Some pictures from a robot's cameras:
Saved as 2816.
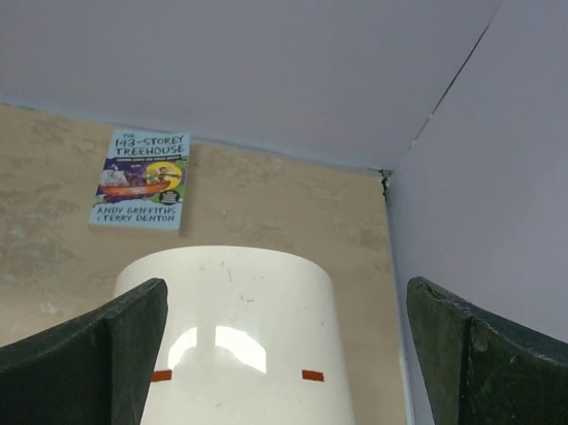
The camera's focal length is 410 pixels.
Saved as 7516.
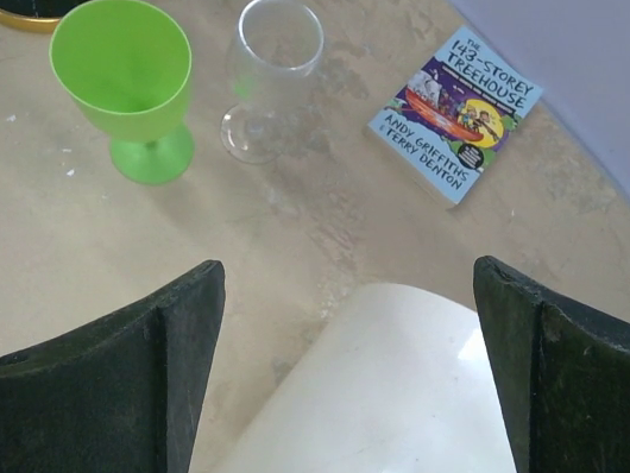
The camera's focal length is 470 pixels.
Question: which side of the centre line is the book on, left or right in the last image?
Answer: Right.

